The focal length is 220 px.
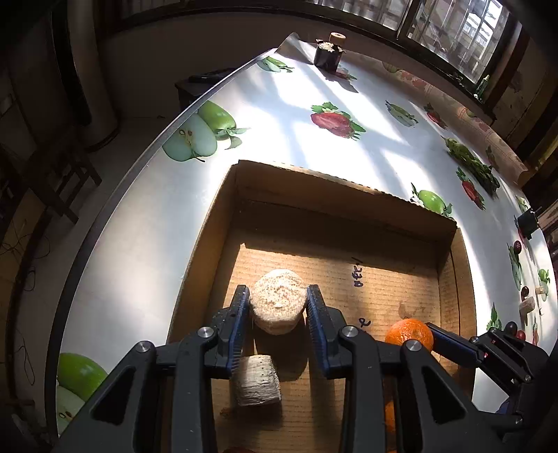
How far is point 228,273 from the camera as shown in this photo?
5.37 inches

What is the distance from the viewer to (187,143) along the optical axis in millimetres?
163

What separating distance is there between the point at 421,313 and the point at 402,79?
0.55 meters

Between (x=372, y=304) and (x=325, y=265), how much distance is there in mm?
46

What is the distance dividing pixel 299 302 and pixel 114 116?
1.91 m

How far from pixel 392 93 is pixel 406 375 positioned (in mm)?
545

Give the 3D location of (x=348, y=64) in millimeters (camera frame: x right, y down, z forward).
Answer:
(173, -418, 381)

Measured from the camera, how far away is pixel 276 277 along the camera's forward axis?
0.11 metres

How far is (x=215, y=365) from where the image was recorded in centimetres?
6.4

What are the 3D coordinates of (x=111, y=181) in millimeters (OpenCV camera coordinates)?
(-1053, -337, 1020)

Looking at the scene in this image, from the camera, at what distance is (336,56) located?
32.9 centimetres

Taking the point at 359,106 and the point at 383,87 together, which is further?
the point at 383,87

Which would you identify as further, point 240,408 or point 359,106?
point 359,106

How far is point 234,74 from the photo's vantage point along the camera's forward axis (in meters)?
0.24

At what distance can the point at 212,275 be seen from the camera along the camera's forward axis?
0.428 feet

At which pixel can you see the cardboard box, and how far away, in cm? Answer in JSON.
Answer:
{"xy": [450, 275], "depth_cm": 14.5}

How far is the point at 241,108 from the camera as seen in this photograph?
215 millimetres

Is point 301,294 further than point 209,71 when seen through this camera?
No

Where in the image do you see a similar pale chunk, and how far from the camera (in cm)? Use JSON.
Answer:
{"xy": [256, 380], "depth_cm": 8.5}
